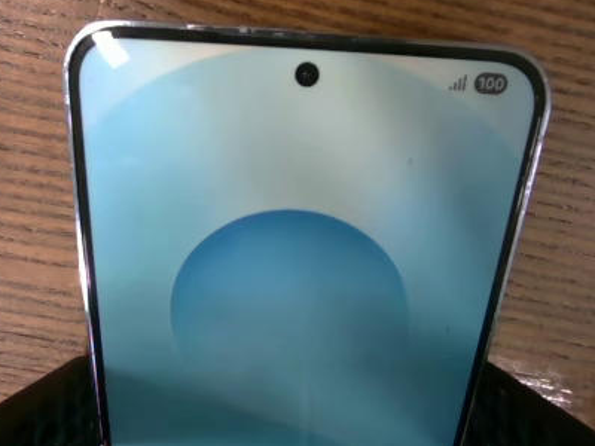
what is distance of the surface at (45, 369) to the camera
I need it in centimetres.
9.5 centimetres
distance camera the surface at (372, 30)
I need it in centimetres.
7.4 centimetres
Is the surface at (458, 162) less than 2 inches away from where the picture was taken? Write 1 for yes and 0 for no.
0
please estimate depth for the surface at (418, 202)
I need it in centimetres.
7.7 centimetres
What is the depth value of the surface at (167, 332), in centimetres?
8.2 centimetres
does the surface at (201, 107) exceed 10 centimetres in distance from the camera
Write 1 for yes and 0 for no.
0
